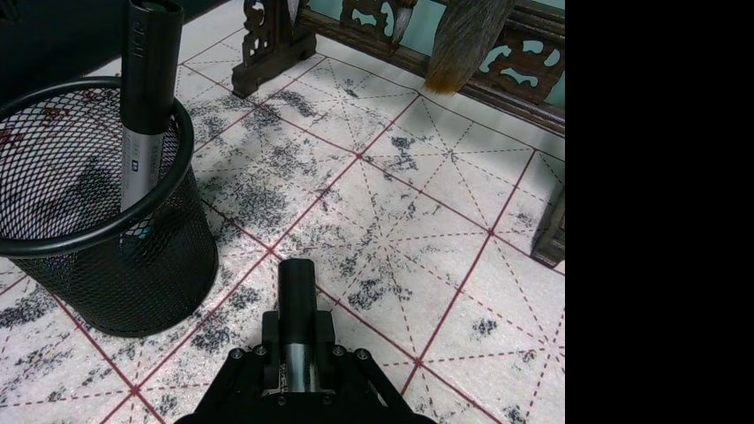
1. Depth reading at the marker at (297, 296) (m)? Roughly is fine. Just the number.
0.16
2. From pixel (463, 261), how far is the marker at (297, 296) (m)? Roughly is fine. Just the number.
0.11
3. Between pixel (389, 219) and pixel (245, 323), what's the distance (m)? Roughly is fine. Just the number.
0.11
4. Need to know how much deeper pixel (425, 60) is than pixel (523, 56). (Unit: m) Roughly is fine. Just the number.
0.03
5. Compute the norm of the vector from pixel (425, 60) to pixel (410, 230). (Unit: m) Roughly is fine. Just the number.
0.11
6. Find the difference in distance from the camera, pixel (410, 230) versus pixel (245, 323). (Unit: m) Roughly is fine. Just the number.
0.03
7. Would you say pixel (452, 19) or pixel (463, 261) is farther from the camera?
pixel (463, 261)
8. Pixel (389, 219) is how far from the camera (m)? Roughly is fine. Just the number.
0.22
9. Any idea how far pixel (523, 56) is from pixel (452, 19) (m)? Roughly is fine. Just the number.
0.05
